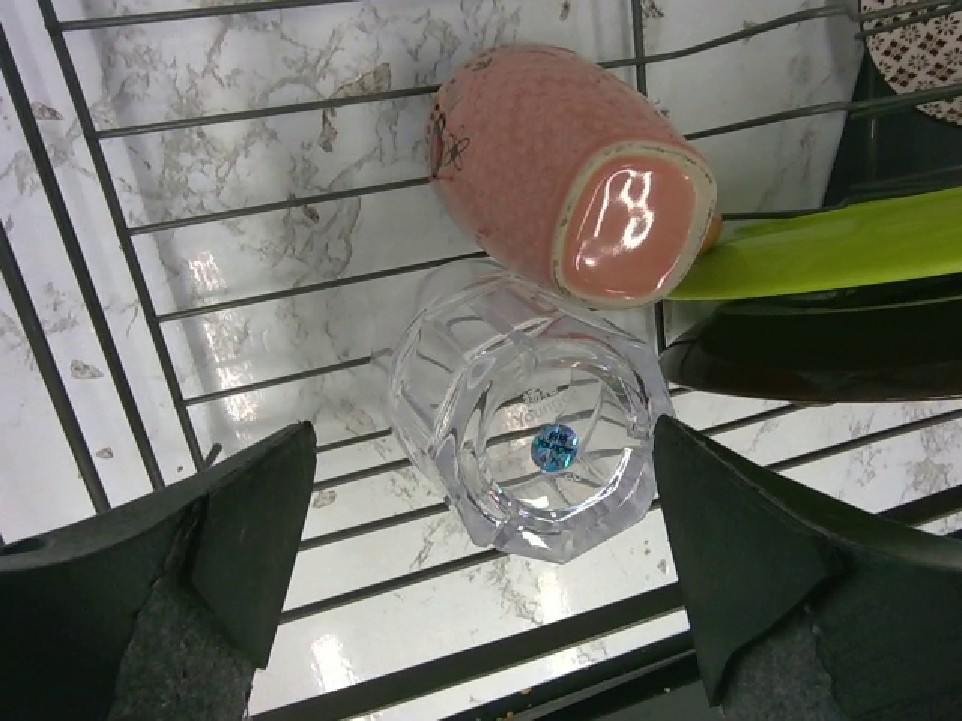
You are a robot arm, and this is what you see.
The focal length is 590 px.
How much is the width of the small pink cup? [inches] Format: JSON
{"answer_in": 2}
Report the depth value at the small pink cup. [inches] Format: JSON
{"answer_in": 5}
